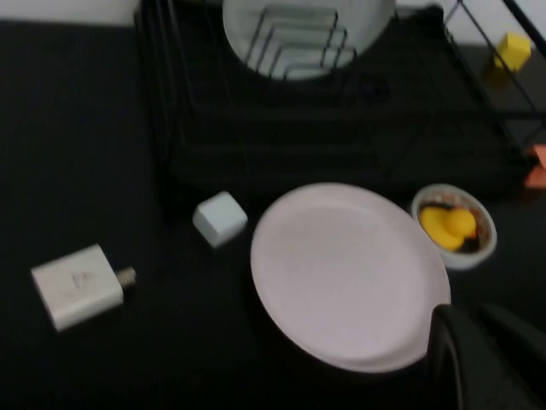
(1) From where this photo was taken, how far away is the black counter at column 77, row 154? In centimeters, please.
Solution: 49.9
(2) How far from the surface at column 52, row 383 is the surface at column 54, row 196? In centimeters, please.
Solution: 16.9
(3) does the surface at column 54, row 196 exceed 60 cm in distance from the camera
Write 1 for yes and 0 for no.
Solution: 0
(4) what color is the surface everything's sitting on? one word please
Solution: black
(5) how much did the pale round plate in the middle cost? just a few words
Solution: can't tell from a photo
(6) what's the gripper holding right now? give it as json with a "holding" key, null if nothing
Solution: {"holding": null}
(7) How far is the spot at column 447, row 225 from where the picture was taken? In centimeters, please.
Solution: 51.0
